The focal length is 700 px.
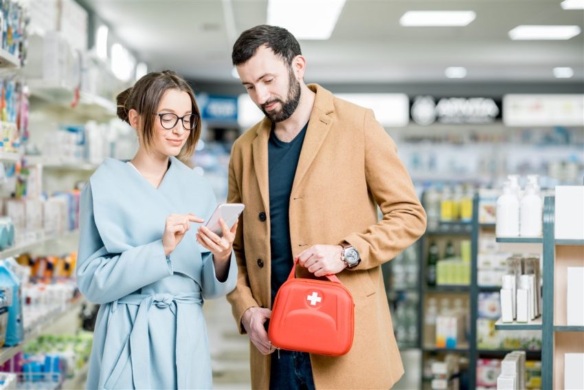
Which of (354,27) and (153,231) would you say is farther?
(354,27)

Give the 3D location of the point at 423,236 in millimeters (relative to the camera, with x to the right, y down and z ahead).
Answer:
(1141, 357, 6074)

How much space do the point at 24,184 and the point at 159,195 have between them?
264 cm

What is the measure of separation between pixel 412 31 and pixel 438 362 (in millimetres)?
4379

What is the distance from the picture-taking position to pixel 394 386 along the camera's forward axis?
6.03 metres

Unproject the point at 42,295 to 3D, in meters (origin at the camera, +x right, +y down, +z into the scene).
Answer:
(-1.50, 0.60, 4.20)

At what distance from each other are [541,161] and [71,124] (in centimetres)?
875

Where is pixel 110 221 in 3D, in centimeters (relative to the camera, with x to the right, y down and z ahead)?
(-52, 7, 201)

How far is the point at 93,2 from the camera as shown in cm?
670

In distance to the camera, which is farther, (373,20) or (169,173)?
(373,20)

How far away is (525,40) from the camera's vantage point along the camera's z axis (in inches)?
362

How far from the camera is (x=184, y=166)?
7.29 ft

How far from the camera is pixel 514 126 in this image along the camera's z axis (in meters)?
12.2

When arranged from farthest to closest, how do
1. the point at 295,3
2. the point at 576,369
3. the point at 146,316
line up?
the point at 295,3 → the point at 576,369 → the point at 146,316

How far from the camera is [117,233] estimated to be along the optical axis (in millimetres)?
2010

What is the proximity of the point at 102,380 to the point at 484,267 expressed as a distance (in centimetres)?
408

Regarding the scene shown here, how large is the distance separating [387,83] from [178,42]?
4.85 m

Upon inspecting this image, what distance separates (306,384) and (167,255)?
2.24 feet

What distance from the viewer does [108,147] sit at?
5.88 meters

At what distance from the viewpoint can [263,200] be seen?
2357 mm

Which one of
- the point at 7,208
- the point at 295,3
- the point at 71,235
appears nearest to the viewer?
the point at 7,208

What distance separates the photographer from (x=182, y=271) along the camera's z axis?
6.88ft

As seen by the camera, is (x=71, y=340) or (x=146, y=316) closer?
(x=146, y=316)
